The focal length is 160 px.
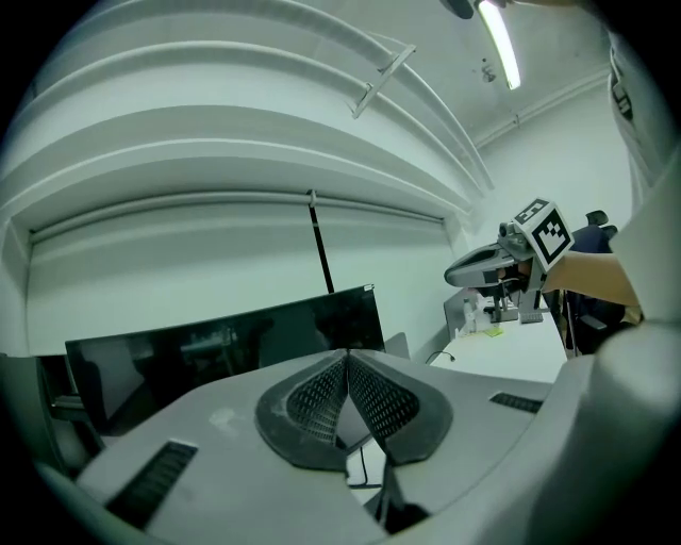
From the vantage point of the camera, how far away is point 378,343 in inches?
13.46

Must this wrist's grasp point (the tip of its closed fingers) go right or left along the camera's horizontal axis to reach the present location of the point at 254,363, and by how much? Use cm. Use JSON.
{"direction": "left", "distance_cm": 14.2}

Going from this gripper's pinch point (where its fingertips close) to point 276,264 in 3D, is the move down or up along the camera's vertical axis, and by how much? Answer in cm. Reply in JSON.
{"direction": "up", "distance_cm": 8.6}

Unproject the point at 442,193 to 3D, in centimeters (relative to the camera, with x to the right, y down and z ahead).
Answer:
(108.9, -87.2, 151.1)

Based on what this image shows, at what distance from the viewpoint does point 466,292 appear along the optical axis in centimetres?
104.1

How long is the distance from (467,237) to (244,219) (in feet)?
7.539

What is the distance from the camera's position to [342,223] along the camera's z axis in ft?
3.058

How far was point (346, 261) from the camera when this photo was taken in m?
0.879

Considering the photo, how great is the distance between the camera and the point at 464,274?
0.207 m

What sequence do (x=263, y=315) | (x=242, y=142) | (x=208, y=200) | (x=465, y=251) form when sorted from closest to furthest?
(x=263, y=315) < (x=242, y=142) < (x=208, y=200) < (x=465, y=251)

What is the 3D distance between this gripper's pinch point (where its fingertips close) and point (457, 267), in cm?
21.6

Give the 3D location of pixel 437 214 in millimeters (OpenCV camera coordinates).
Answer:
(1085, -663, 1639)

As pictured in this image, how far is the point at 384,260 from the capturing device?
3.427ft

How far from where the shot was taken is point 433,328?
1.171 meters

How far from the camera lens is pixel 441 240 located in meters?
1.661

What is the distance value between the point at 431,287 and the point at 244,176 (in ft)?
4.897

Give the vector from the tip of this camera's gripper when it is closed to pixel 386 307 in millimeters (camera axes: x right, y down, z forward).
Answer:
(256, 162, 840)

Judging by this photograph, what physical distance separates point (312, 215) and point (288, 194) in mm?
167

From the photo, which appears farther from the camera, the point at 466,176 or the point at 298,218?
the point at 466,176

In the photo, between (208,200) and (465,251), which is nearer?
(208,200)

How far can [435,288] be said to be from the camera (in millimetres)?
1321

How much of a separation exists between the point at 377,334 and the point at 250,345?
258mm

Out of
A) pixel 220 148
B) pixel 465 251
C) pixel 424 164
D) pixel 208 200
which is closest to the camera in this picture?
pixel 220 148

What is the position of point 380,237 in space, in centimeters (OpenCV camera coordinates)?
(25.5, -23.6, 108.1)

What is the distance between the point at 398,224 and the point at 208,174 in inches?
49.78

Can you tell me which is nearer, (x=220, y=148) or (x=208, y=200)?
(x=220, y=148)

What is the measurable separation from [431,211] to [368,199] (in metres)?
0.891
